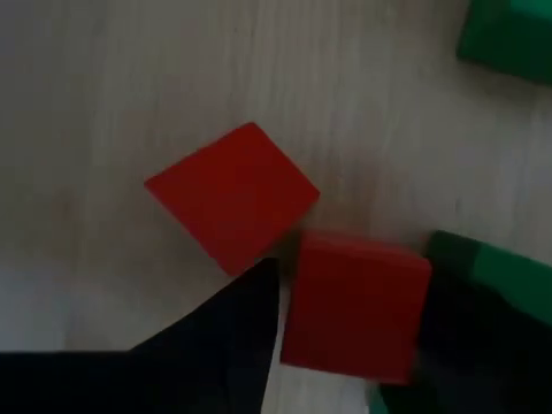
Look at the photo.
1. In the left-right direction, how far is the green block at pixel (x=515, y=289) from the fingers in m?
right by 0.04
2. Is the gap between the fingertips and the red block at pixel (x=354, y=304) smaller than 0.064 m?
Yes
